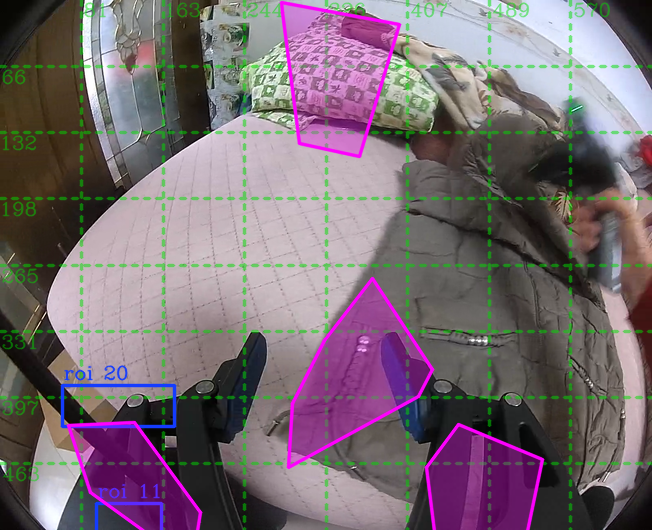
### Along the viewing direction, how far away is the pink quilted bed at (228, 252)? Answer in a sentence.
It's 30.9 cm away.

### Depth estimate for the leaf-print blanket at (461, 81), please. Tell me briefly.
Roughly 44.6 cm from the viewpoint.

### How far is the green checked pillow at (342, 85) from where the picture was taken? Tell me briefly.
47.1 cm or so.

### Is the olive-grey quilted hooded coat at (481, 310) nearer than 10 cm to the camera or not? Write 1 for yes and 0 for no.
0

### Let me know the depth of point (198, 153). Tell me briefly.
Approximately 49.3 cm.

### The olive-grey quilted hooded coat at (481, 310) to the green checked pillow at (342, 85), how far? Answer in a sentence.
The distance is about 55.0 cm.

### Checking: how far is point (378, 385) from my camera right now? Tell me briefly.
19.3 cm from the camera.

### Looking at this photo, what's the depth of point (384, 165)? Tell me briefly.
51.4 cm.

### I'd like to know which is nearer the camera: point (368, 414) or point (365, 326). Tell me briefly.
Should be point (368, 414).

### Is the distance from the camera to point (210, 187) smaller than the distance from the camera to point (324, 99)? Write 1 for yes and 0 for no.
1

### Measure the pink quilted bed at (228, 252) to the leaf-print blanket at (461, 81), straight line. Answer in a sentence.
It comes to 69.8 cm.

